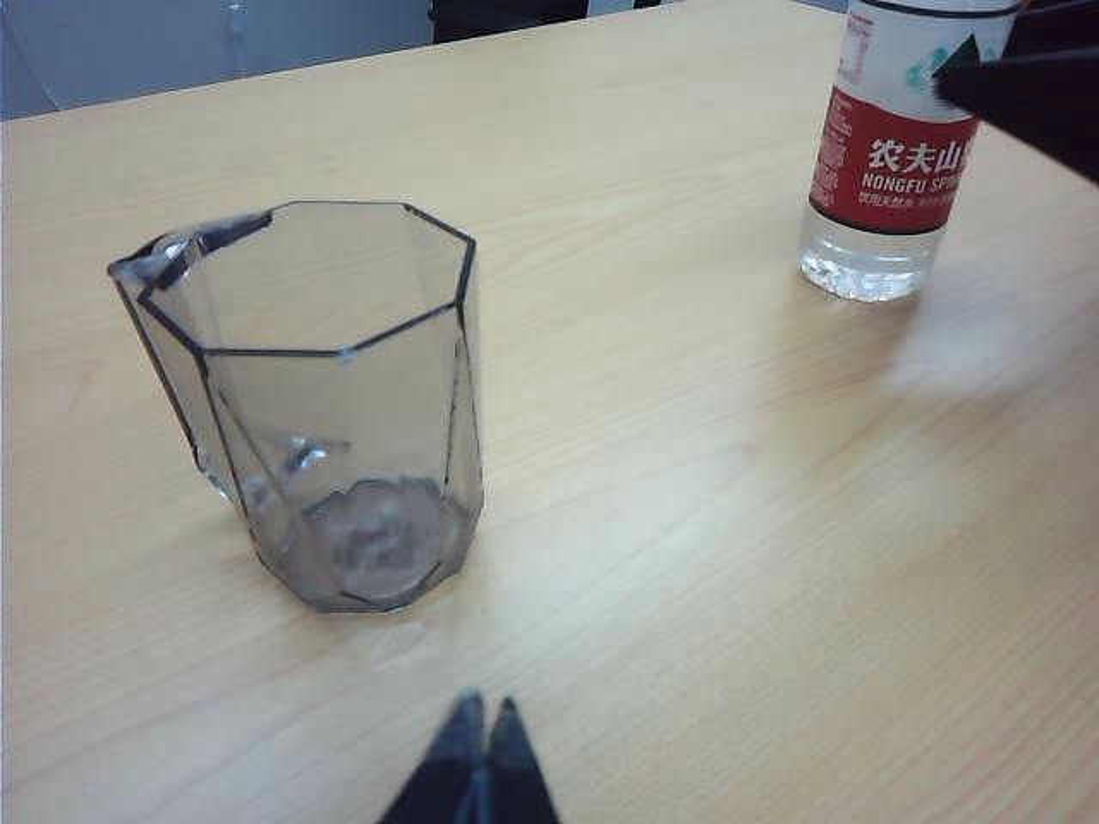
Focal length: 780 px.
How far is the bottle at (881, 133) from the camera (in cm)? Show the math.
True size ≈ 6.2 cm
Edge pixels: (826, 114), (964, 161)
Apparent size = sqrt((964 - 826)^2 + (161 - 114)^2) = 146 px
Distance = focal length * true size / apparent size = 780 * 6.2 / 146 = 33.1 cm
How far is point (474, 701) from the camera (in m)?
0.218
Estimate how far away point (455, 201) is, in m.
0.469
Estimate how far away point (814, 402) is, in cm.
31.9
